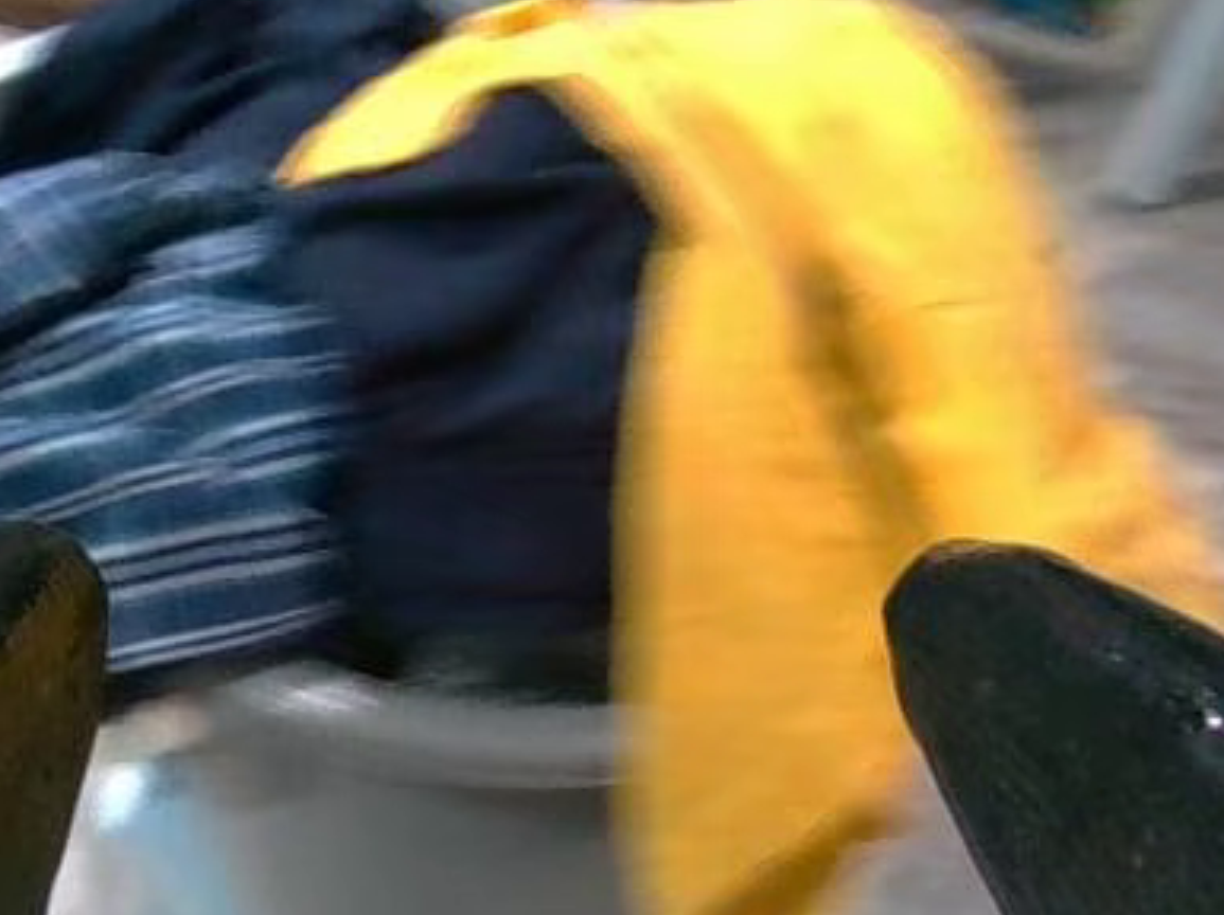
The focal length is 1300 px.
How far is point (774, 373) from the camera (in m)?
0.297
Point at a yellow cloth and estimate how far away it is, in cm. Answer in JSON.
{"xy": [856, 382], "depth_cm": 31.7}
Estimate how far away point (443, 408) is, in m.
0.298
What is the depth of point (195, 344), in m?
0.313
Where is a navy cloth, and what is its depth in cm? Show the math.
Location: (475, 271)
Endpoints: (447, 148), (548, 639)
Apparent size = sqrt((548 - 447)**2 + (639 - 148)**2) = 501 px
Actual size ~ 12.3 cm
Distance = focal length * actual size / apparent size = 1300 * 12.3 / 501 = 31.9 cm
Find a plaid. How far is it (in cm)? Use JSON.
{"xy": [81, 357], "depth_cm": 31.4}
